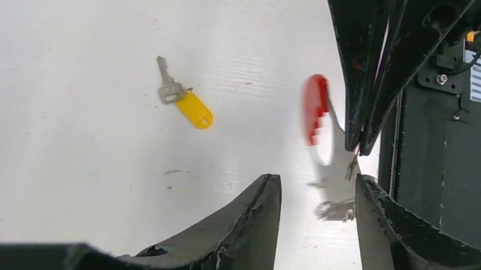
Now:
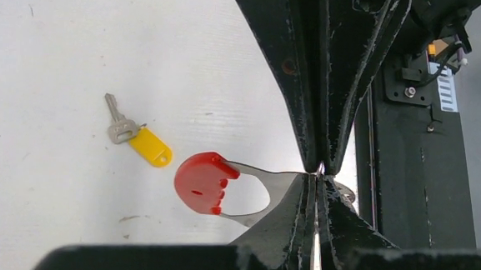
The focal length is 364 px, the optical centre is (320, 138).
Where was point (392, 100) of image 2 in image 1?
[422, 85]
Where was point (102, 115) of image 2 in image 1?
[154, 76]
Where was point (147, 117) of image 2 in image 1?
[193, 82]
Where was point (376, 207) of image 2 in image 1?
[393, 185]
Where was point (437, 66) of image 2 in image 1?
[473, 54]
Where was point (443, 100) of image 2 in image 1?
[474, 90]
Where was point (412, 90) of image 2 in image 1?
[444, 77]
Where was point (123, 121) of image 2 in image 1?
[172, 83]
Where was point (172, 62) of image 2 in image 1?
[218, 31]
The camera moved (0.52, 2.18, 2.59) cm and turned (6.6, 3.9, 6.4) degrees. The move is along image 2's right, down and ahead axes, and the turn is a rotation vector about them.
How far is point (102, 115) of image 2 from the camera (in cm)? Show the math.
In image 1: (154, 76)
Lens distortion: small
Corrected for the turn = (154, 76) rotated by (-6.6, -3.9, -6.4) degrees = (121, 138)
Shift in y = 138 − 115 = 23 px
Pixels from centre = 138 − 138 = 0 px
Depth = (focal length × move down − pixels from centre × move ahead) / shift = (364 × 2.18 − 0 × 2.59) / 23 = (793.52 − 0) / 23 = 793.52 / 23 = 34.5 cm
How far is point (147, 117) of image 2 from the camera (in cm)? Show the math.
In image 1: (193, 82)
Lens distortion: small
Corrected for the turn = (193, 82) rotated by (-6.6, -3.9, -6.4) degrees = (163, 139)
Shift in y = 139 − 117 = 22 px
Pixels from centre = 139 − 138 = 1 px
Depth = (focal length × move down − pixels from centre × move ahead) / shift = (364 × 2.18 − 1 × 2.59) / 22 = (793.52 − 2.59) / 22 = 790.93 / 22 = 36.0 cm
